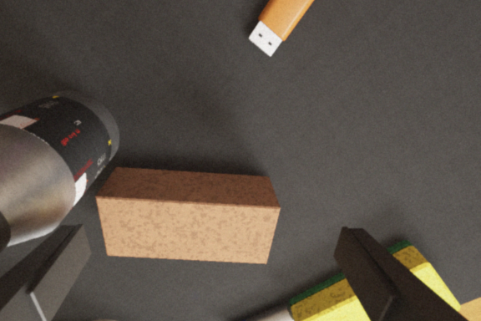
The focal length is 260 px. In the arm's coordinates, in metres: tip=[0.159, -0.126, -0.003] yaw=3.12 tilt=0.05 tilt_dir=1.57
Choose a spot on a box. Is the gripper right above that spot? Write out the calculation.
Box: at (188, 215)
Where the gripper would land: (213, 159)
Gap right in the picture ≈ -0.014 m
Gap up in the picture ≈ -0.017 m
Picture right, in the arm's axes = (cos(yaw), sin(yaw)) = (cos(3.12), sin(3.12)) = (-1.000, 0.022)
Picture up, in the arm's axes = (-sin(yaw), cos(yaw)) = (-0.022, -1.000)
Move = gap right × picture right + gap up × picture up = -0.014 × (-1.000, 0.022) + (-0.017) × (-0.022, -1.000) = (0.014, 0.017) m
Goal = tip + move = (0.159, -0.126) + (0.014, 0.017) = (0.173, -0.109) m
Length of the move = √(0.014² + 0.017²) = 0.022 m
Lined up (within 0.02 m)? 0.022 ≥ 0.02, so no
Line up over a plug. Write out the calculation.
Plug: at (281, 17)
Where the gripper would land: (213, 159)
Gap right in the picture ≈ 0.031 m
Gap up in the picture ≈ 0.077 m
Picture right, in the arm's axes = (cos(yaw), sin(yaw)) = (cos(3.12), sin(3.12)) = (-1.000, 0.022)
Picture up, in the arm's axes = (-sin(yaw), cos(yaw)) = (-0.022, -1.000)
Move = gap right × picture right + gap up × picture up = 0.031 × (-1.000, 0.022) + 0.077 × (-0.022, -1.000) = (-0.033, -0.076) m
Goal = tip + move = (0.159, -0.126) + (-0.033, -0.076) = (0.126, -0.202) m
Length of the move = √((-0.033)² + (-0.076)²) = 0.083 m
Lined up to begin with (within 0.02 m)? 0.083 ≥ 0.02, so no
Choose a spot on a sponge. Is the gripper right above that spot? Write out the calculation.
Sponge: at (343, 312)
Where the gripper would land: (213, 159)
Gap right in the picture ≈ 0.107 m
Gap up in the picture ≈ -0.122 m
Picture right, in the arm's axes = (cos(yaw), sin(yaw)) = (cos(3.12), sin(3.12)) = (-1.000, 0.022)
Picture up, in the arm's axes = (-sin(yaw), cos(yaw)) = (-0.022, -1.000)
Move = gap right × picture right + gap up × picture up = 0.107 × (-1.000, 0.022) + (-0.122) × (-0.022, -1.000) = (-0.104, 0.124) m
Goal = tip + move = (0.159, -0.126) + (-0.104, 0.124) = (0.055, -0.002) m
Length of the move = √((-0.104)² + 0.124²) = 0.162 m
Lined up (within 0.02 m)? 0.162 ≥ 0.02, so no
